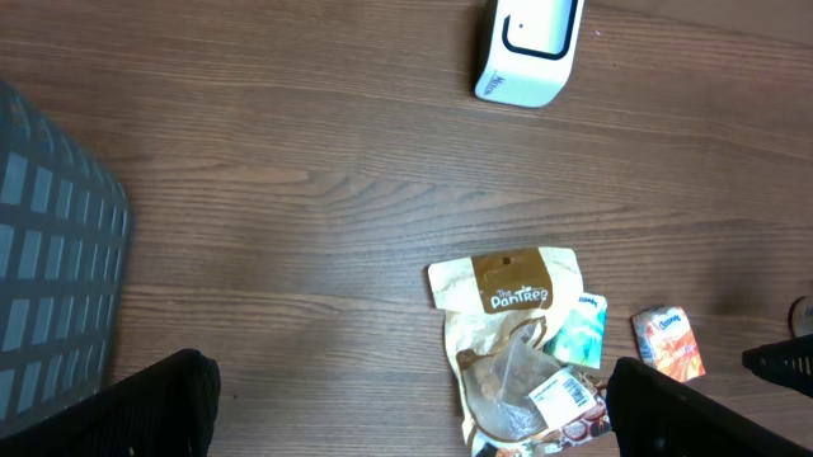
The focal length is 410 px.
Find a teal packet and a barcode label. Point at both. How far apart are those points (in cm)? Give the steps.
Teal packet: pixel (574, 347), depth ≈ 41.4 cm
Barcode label: pixel (563, 399), depth ≈ 36.8 cm
Difference across the image ≈ 4.4 cm
Depth difference = 41.4 - 36.8 = 4.6 cm
Total distance = √(difference across the image² + depth difference²) = √(4.4² + 4.6²) = 6.4 cm
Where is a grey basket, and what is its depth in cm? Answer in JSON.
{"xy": [66, 215], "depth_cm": 25.4}
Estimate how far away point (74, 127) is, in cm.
38.7
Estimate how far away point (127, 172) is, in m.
0.389
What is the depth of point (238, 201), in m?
0.404
